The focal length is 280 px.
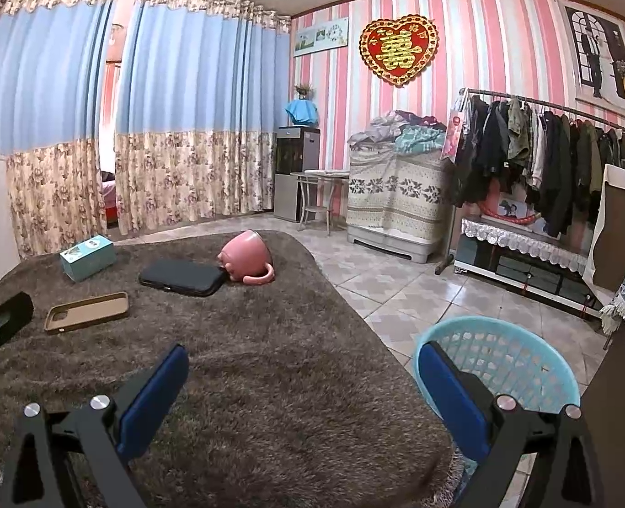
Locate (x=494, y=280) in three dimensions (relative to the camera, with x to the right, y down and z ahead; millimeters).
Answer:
(1348, 190, 1770)

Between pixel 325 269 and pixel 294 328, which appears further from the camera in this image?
pixel 325 269

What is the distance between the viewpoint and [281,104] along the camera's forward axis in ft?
9.72

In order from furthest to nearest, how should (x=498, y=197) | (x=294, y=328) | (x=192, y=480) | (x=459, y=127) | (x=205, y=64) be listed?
(x=205, y=64)
(x=498, y=197)
(x=459, y=127)
(x=294, y=328)
(x=192, y=480)

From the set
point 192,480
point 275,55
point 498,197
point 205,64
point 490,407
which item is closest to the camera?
point 490,407

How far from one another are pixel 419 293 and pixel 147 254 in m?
1.45

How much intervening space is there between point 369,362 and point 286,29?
379.5cm

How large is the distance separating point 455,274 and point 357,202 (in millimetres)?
956

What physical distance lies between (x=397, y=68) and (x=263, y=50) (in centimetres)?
153.6

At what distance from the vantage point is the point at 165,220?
246.8 centimetres

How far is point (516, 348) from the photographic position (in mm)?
346

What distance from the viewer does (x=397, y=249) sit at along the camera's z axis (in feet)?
6.93

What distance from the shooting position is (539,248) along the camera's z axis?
4.735ft

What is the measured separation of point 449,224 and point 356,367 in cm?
208.3

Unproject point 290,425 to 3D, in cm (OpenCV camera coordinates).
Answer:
(-1.8, 15.0, 21.3)

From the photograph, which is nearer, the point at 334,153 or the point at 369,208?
the point at 369,208

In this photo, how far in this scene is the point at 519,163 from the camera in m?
1.38

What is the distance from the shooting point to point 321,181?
2822 millimetres

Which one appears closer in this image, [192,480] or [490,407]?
[490,407]

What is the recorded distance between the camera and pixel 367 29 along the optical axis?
7.103 ft

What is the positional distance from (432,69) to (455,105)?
652 mm

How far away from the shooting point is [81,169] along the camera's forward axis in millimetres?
1652

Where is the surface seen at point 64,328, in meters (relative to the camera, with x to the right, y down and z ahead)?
(-0.343, 0.101, 0.266)
